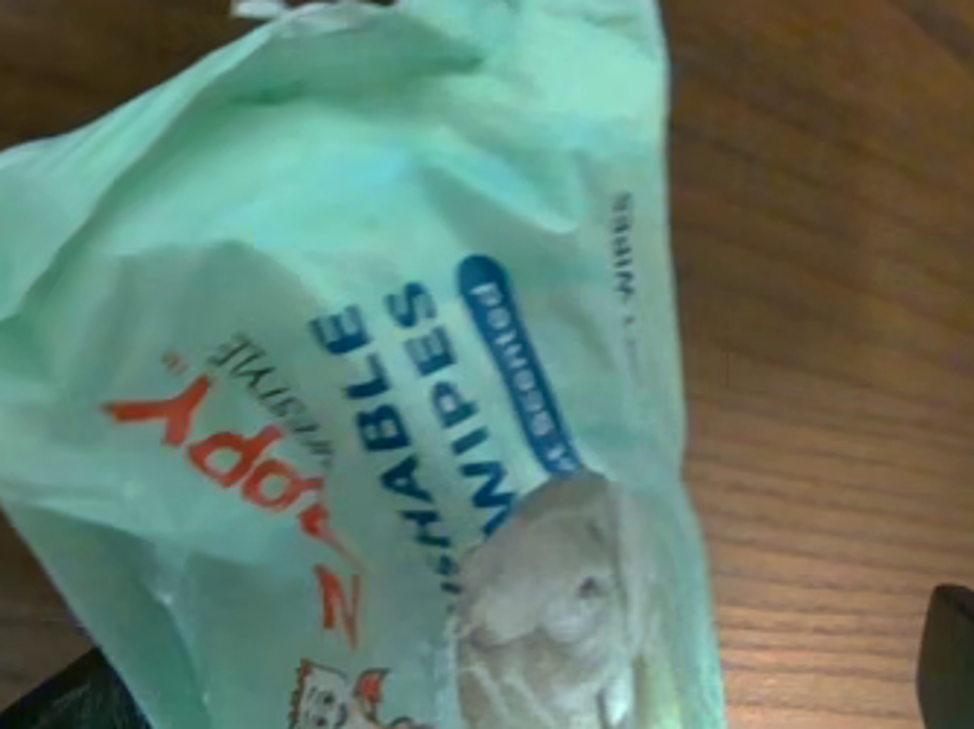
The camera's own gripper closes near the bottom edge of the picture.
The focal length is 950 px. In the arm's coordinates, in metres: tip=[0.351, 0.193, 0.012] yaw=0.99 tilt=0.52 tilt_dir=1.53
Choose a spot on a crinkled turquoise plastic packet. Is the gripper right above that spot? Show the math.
Crinkled turquoise plastic packet: pixel (278, 336)
Where the gripper would land: (523, 695)
Offset right in the image ≈ -0.024 m
Offset up in the image ≈ 0.040 m
Image right, in the arm's axes = (cos(yaw), sin(yaw)) = (cos(0.99), sin(0.99)) = (0.549, 0.836)
Image up, in the arm's axes = (-sin(yaw), cos(yaw)) = (-0.836, 0.549)
Move = offset right × image right + offset up × image up = -0.024 × (0.549, 0.836) + 0.040 × (-0.836, 0.549) = (-0.047, 0.002) m
Goal = tip + move = (0.351, 0.193) + (-0.047, 0.002) = (0.304, 0.195) m
Length of the move = √((-0.047)² + 0.002²) = 0.047 m
Lined up (within 0.02 m)? 0.047 ≥ 0.02, so no
